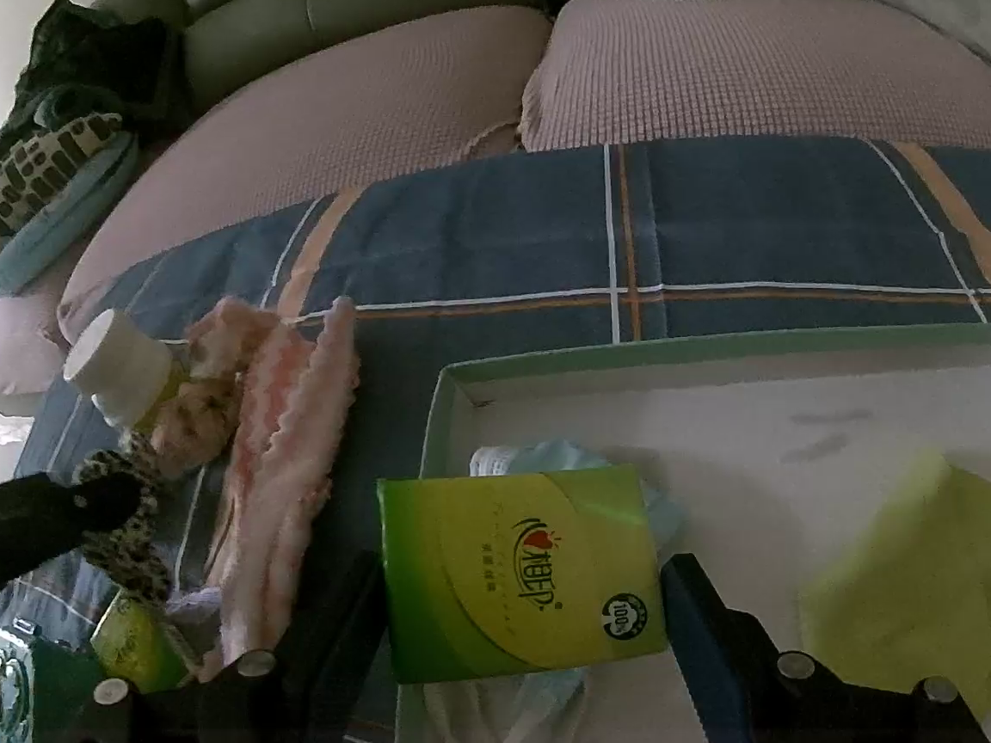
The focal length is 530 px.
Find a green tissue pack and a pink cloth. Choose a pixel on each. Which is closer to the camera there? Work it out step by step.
Green tissue pack: pixel (507, 573), depth ≈ 10.8 cm
Pink cloth: pixel (799, 57), depth ≈ 35.0 cm
Compare the depths: 10.8 < 35.0
Answer: green tissue pack
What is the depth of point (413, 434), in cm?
24.1
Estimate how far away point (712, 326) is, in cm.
22.9
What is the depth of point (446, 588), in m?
0.106
